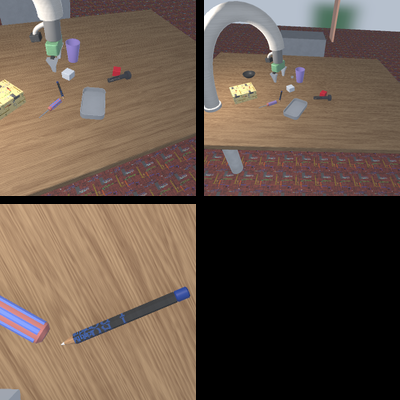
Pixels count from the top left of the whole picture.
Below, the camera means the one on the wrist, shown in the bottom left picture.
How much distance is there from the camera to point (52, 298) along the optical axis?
22.5cm

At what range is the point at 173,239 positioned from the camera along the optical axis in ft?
0.667

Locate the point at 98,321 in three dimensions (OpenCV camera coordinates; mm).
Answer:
(1, 15, 225)

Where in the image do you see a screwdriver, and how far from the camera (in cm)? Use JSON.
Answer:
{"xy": [3, 312], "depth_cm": 21.2}

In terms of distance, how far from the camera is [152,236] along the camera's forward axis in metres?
0.205

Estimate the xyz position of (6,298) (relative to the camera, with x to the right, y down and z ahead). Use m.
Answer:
(-0.070, -0.003, 0.226)

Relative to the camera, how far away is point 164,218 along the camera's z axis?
200 mm

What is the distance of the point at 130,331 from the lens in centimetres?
22.5

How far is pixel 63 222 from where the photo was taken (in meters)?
0.210

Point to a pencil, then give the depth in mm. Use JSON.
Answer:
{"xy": [129, 316], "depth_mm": 213}

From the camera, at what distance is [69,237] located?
21.2 centimetres

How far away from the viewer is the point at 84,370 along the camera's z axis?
0.237m
